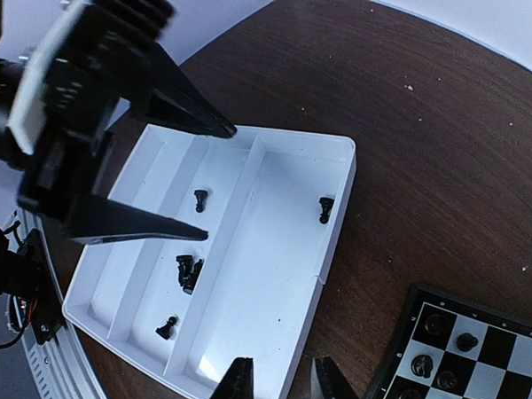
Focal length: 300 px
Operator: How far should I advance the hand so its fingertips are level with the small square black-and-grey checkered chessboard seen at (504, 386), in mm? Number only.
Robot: 35
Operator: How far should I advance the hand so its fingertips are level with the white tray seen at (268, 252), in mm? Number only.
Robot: 186
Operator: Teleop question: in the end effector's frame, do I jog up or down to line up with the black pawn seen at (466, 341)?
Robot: down
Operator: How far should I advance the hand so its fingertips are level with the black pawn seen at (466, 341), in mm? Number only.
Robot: 73
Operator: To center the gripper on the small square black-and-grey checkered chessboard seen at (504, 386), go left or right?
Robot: right
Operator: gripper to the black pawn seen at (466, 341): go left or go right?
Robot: right
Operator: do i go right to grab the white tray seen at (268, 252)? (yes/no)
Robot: no
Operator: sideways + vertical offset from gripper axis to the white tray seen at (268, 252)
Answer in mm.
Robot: left: 11, then down: 66
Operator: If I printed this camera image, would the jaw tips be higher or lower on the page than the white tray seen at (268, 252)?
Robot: lower
